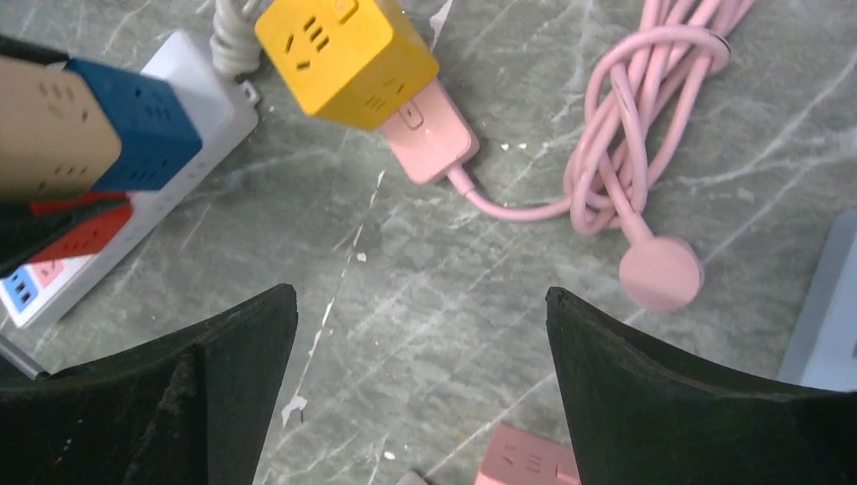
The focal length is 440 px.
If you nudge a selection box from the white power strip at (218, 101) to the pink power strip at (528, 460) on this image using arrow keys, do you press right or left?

right

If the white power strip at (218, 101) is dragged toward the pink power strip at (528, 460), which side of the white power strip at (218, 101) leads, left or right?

right

